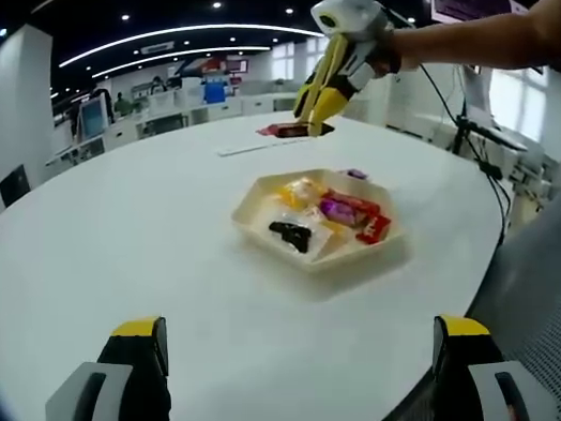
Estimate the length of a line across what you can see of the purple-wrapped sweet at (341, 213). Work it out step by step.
Physical size: about 5.3 cm
Endpoints: (319, 206), (356, 218)
Apparent size = sqrt((356 - 319)^2 + (218 - 206)^2) = 39 px
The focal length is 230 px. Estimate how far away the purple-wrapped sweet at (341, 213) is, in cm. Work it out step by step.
Distance from the camera = focal length * physical size / apparent size = 230 * 5.3 / 39 = 31.3 cm
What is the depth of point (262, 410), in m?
0.119
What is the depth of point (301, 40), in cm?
471.7
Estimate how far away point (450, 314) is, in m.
0.180
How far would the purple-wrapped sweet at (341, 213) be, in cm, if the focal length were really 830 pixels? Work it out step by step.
Distance from the camera = focal length * physical size / apparent size = 830 * 5.3 / 39 = 112.8 cm
